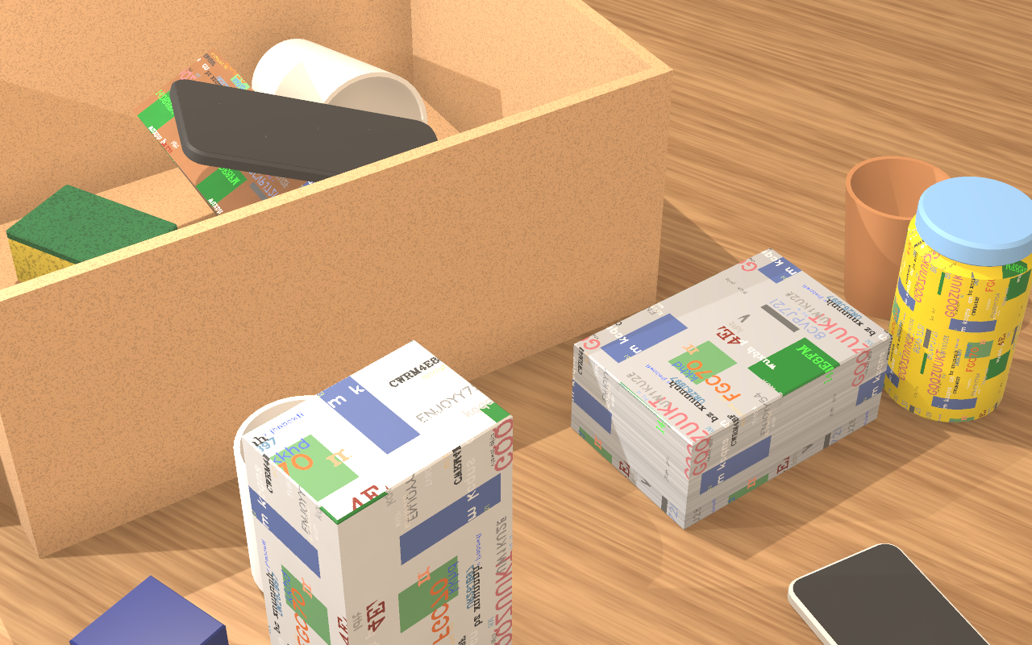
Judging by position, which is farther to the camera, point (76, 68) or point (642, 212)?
point (76, 68)

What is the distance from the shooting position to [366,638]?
0.716m

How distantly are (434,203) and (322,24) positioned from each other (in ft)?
1.008

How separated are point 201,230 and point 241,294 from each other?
0.049 meters

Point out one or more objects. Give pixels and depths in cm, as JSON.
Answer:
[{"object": "box", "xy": [727, 384], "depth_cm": 88.4}, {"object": "jar", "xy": [960, 299], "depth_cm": 89.1}]

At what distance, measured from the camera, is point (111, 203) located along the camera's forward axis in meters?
1.042

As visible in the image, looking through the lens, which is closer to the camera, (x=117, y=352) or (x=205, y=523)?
(x=117, y=352)

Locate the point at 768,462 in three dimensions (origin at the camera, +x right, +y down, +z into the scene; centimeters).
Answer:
(13.8, 7.7, 90.7)

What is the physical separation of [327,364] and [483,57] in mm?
292

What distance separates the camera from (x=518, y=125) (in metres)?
0.886

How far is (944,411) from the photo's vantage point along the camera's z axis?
94.3 centimetres

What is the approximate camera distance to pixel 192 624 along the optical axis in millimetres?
775

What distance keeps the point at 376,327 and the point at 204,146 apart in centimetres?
13.5

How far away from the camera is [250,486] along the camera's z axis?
716 mm

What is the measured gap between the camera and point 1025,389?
0.978 metres

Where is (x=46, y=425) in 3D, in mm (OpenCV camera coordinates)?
(-234, 51, 825)

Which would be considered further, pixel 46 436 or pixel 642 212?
pixel 642 212

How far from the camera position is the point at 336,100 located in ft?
3.749
